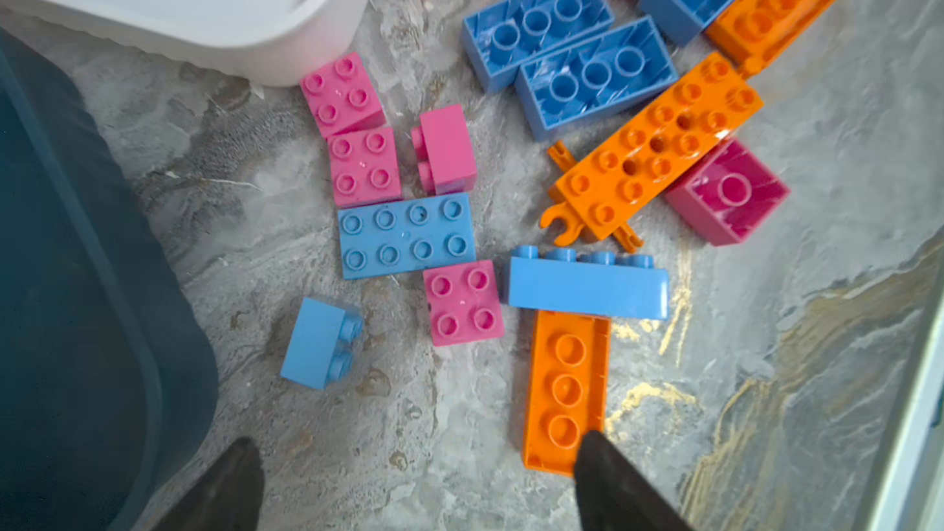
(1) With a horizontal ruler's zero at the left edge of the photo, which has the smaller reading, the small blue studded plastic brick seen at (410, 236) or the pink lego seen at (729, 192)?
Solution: the small blue studded plastic brick
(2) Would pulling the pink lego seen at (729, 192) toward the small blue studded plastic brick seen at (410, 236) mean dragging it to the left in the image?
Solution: yes
